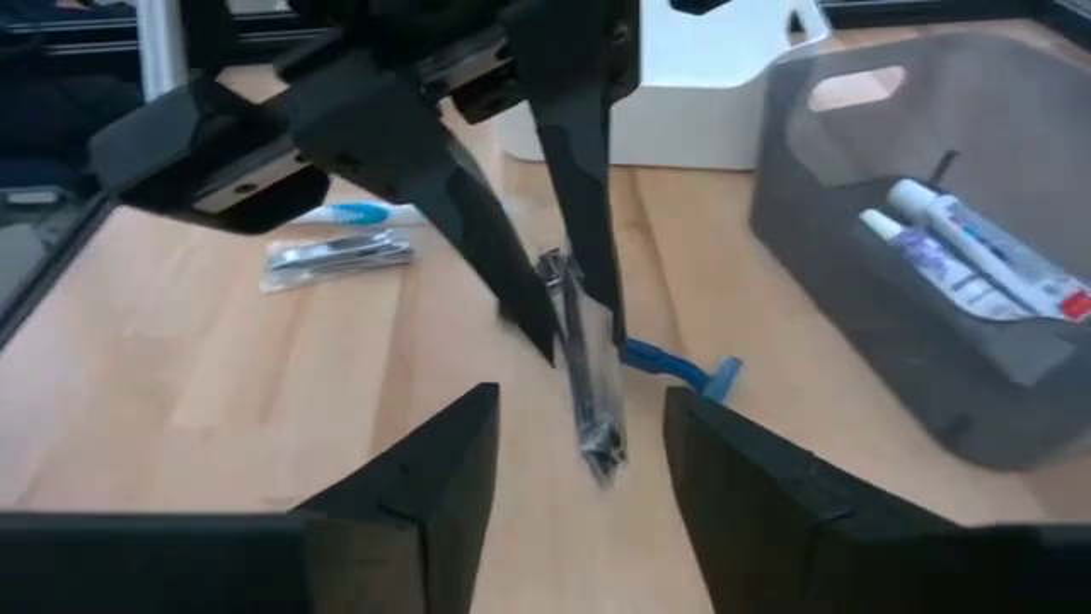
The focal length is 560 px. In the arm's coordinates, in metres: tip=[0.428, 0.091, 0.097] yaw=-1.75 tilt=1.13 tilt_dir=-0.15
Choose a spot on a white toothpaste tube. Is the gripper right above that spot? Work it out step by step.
White toothpaste tube: pixel (957, 280)
Spot straight below the gripper: (589, 589)
Error right in the image ≈ 0.171 m
Error up in the image ≈ 0.119 m
Image right, in the arm's axes = (cos(yaw), sin(yaw)) = (cos(-1.75), sin(-1.75)) = (-0.178, -0.984)
Image up, in the arm's axes = (-sin(yaw), cos(yaw)) = (0.984, -0.178)
Move = error right × image right + error up × image up = 0.171 × (-0.178, -0.984) + 0.119 × (0.984, -0.178) = (0.087, -0.189) m
Target = tip + move = (0.428, 0.091) + (0.087, -0.189) = (0.515, -0.098) m
Distance to move = √(0.087² + (-0.189)²) = 0.208 m
Lined up (within 0.02 m)? 0.208 ≥ 0.02, so no
